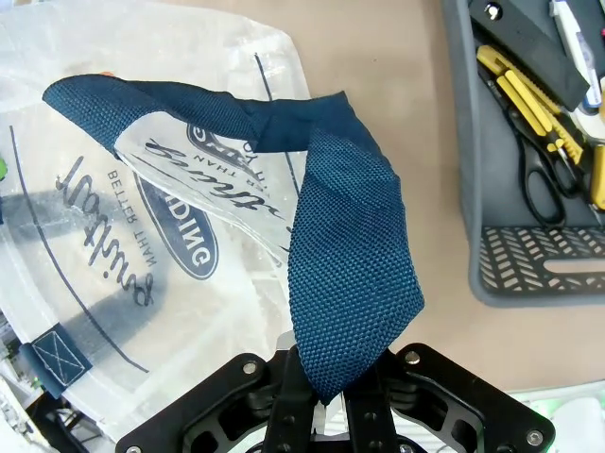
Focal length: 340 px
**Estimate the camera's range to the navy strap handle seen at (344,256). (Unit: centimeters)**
The navy strap handle seen at (344,256) is at a depth of 10.6 cm.

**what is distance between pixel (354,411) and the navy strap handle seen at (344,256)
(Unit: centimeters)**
A straight line from pixel (354,411) to the navy strap handle seen at (344,256) would be 4.7 cm long.

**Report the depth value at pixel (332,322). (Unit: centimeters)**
From the viewpoint of this photo, pixel (332,322) is 9.8 cm away.

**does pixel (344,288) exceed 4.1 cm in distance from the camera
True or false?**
true

